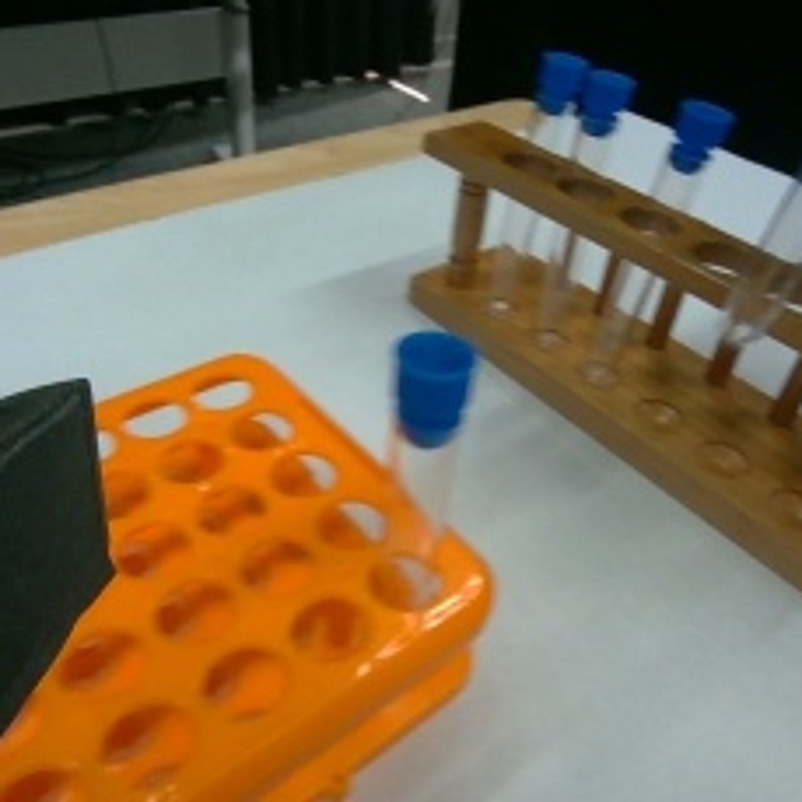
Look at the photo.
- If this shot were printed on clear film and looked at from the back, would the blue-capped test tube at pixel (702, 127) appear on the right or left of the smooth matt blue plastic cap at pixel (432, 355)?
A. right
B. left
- B
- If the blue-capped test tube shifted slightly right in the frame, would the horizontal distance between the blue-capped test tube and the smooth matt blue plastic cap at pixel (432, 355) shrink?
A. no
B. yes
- A
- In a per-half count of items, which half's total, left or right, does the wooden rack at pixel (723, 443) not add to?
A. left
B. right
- A
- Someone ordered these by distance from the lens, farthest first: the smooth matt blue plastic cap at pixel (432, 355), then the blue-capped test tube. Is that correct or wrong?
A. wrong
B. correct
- A
